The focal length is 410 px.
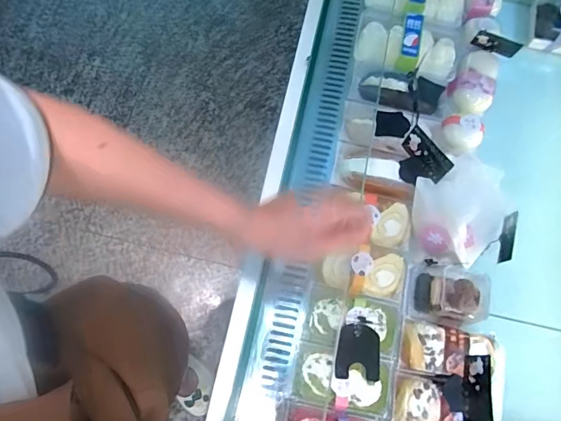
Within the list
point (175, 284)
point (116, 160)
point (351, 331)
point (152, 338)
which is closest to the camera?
point (116, 160)

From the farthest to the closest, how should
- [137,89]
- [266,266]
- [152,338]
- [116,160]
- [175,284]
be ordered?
[137,89]
[175,284]
[266,266]
[152,338]
[116,160]

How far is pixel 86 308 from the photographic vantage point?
451mm

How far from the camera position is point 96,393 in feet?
1.26

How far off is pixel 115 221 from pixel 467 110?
1124mm

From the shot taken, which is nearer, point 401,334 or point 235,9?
point 401,334

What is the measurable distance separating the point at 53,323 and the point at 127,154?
0.22 meters

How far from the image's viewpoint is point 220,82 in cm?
156.7

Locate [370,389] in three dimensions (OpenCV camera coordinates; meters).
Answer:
(0.142, 0.282, 0.643)

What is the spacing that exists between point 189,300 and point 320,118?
2.586 ft

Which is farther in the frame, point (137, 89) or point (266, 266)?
point (137, 89)

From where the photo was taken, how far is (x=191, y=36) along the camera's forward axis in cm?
162.8

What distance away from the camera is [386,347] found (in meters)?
0.67

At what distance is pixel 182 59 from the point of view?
1600 millimetres

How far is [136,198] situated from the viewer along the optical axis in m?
0.36

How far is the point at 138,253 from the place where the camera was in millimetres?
1355

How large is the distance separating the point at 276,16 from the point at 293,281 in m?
1.34

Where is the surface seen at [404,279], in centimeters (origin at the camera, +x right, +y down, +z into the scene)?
(21.4, 11.9, 70.3)

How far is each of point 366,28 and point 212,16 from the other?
105.1 cm

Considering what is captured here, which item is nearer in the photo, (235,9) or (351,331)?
(351,331)

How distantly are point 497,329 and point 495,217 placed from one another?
209 mm

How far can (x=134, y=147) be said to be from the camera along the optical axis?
0.33m

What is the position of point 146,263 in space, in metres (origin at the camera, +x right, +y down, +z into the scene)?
(-0.439, 0.174, 1.340)
